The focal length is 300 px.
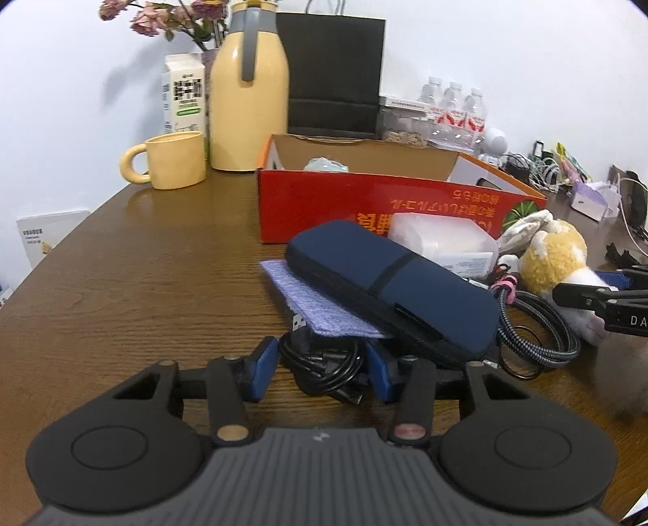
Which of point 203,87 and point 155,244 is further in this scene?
point 203,87

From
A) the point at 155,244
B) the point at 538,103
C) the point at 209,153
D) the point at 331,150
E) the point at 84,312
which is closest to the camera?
the point at 84,312

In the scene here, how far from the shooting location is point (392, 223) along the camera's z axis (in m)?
0.260

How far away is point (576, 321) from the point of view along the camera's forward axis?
0.169m

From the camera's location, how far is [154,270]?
0.756 feet

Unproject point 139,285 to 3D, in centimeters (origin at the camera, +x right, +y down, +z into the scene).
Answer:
(-14.7, 1.2, 21.2)

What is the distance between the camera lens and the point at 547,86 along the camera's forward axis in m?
0.605

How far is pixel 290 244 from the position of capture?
0.633ft

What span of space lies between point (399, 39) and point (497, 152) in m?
0.394

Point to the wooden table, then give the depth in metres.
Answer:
(142, 291), 0.206 metres

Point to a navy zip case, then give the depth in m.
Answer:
(389, 287), 0.162 m

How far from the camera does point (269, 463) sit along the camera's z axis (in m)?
0.049

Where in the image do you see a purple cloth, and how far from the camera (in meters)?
[316, 308], 0.162 meters

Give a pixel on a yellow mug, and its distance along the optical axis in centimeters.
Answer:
(170,166), 38.4 centimeters

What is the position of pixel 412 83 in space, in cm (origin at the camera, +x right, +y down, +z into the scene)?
(22.6, -47.1, 62.9)

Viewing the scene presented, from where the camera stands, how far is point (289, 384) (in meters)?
0.149

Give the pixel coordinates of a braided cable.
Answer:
(539, 324)

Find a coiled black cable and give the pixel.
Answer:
(324, 364)

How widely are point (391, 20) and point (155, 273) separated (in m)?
0.749

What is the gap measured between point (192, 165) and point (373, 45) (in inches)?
16.87

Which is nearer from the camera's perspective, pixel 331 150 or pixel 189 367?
pixel 189 367

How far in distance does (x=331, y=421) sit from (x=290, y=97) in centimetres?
60.0

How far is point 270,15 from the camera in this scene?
14.39 inches
